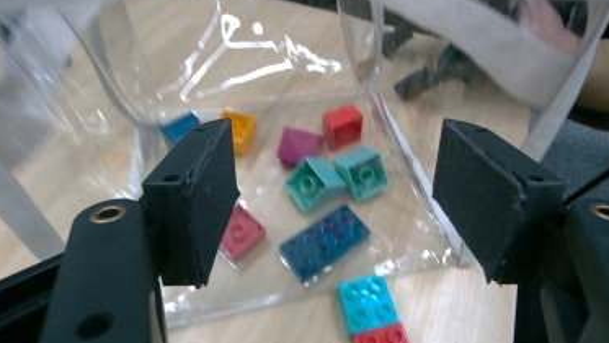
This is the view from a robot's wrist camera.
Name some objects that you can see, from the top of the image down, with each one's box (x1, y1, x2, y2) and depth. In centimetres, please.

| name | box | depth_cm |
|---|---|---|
| red toy brick | [323, 105, 362, 150] | 31.0 |
| orange toy brick | [220, 111, 256, 155] | 32.3 |
| blue toy brick | [162, 113, 199, 147] | 30.0 |
| magenta toy brick | [278, 127, 323, 167] | 30.4 |
| blue toy brick | [335, 147, 389, 201] | 28.8 |
| blue toy brick | [286, 158, 346, 212] | 28.1 |
| magenta toy brick | [220, 204, 266, 261] | 26.7 |
| blue toy brick | [279, 206, 371, 284] | 25.9 |
| blue toy brick | [338, 276, 398, 335] | 22.8 |

